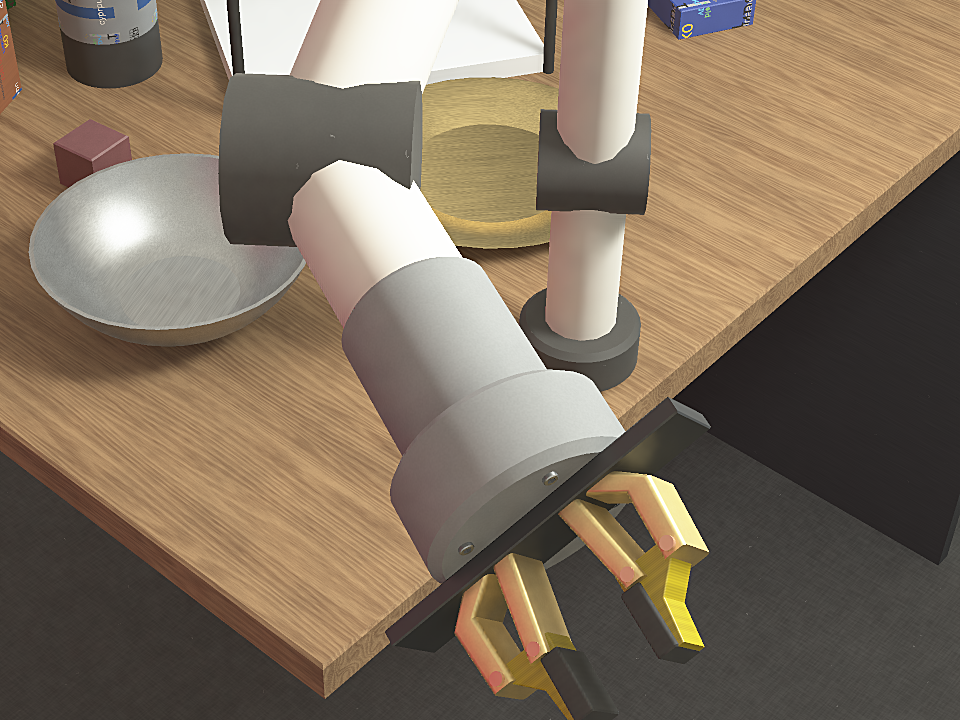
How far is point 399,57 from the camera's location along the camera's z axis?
59.9cm

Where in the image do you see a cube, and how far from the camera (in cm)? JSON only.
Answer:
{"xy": [89, 151], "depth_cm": 122.7}

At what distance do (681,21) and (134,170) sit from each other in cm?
47.9

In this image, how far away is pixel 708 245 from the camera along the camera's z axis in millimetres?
1222

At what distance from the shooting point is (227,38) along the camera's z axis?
1.38 m

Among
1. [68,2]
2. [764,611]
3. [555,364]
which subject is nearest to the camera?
[555,364]

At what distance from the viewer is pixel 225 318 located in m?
1.07

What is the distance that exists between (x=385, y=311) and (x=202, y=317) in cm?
62.5

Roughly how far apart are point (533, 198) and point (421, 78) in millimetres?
646

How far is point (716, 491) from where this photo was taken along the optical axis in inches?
79.06

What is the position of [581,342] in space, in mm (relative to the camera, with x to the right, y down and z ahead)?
(64, -11, 1091)

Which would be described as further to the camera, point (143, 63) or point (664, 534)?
point (143, 63)

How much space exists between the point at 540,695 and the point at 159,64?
782mm

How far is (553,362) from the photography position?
3.573ft

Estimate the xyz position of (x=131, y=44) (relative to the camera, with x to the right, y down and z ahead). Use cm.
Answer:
(-26.9, -24.3, 133.4)

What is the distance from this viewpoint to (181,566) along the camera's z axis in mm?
1001

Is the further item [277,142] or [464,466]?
[277,142]

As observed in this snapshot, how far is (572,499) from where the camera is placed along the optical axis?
510 mm
